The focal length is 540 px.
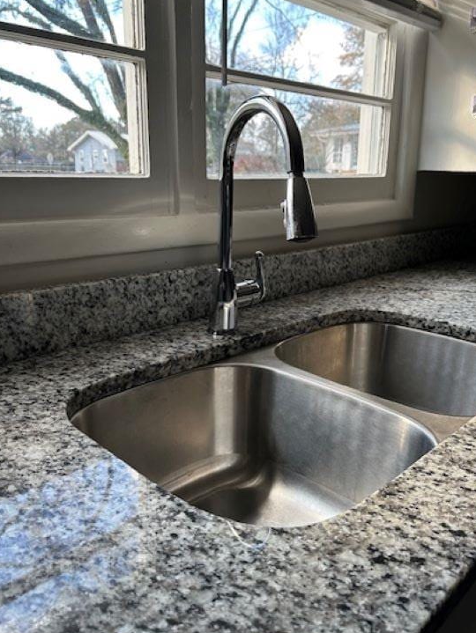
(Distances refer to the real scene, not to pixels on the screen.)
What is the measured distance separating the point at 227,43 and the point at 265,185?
11.1 inches

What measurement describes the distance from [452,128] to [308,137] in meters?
0.46

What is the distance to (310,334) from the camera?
1013 millimetres

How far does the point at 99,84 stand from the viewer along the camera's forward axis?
0.90 m

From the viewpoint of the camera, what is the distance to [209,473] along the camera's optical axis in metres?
0.83

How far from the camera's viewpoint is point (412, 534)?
0.42m

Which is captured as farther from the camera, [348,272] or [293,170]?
[348,272]

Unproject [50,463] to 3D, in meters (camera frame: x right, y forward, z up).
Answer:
(-0.18, 0.53, -0.14)

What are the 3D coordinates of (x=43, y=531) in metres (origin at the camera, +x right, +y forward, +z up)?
(-0.15, 0.42, -0.17)

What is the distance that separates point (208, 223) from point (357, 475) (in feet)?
1.77

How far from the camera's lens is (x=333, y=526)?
430 mm

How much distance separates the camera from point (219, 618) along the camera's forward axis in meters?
0.34

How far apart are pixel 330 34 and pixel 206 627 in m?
1.34

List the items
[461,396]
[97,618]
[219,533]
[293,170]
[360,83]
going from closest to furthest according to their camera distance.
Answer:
[97,618] < [219,533] < [293,170] < [461,396] < [360,83]

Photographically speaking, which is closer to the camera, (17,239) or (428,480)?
(428,480)

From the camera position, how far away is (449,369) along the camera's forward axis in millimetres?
1013

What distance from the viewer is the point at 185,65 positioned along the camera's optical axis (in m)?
0.96

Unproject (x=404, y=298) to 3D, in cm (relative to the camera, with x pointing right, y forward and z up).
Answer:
(37, 120, 4)

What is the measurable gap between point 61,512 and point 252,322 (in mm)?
577

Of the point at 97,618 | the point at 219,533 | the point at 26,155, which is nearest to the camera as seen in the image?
the point at 97,618

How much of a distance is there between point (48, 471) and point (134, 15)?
0.75m

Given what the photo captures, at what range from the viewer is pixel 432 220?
1726 mm
